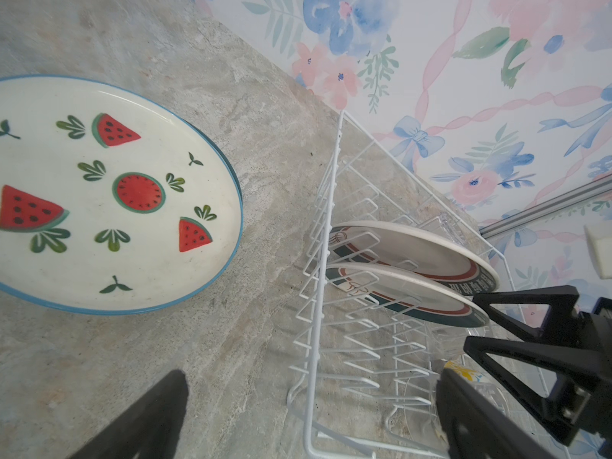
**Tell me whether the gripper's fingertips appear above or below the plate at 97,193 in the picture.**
Below.

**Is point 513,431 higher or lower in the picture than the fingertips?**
Lower.

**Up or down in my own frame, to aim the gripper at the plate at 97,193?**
up

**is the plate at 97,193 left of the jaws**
Yes.

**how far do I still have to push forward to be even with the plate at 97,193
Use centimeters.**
14.2

